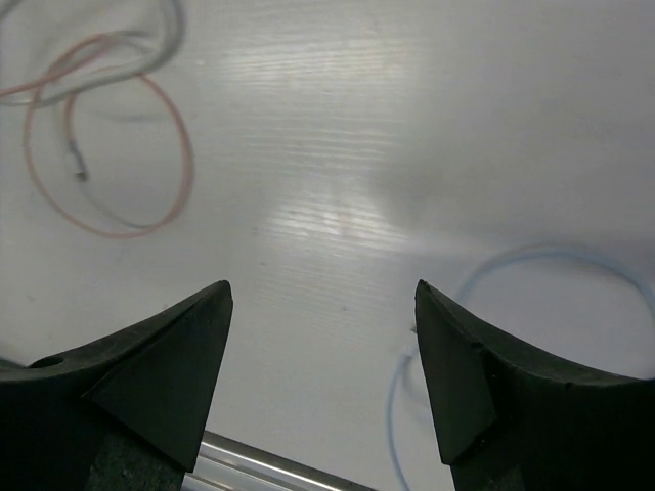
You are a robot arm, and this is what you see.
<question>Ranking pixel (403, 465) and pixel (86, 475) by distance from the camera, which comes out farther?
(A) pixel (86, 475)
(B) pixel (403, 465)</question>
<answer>(B) pixel (403, 465)</answer>
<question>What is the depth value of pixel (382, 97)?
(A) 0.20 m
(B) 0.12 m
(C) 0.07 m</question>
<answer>(A) 0.20 m</answer>
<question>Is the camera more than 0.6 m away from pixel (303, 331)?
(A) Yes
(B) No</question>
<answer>(B) No</answer>
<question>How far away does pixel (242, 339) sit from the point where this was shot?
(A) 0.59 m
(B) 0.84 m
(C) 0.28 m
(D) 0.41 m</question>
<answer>(C) 0.28 m</answer>
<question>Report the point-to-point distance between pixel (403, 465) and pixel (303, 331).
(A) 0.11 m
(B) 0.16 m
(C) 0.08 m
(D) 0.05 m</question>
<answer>(A) 0.11 m</answer>
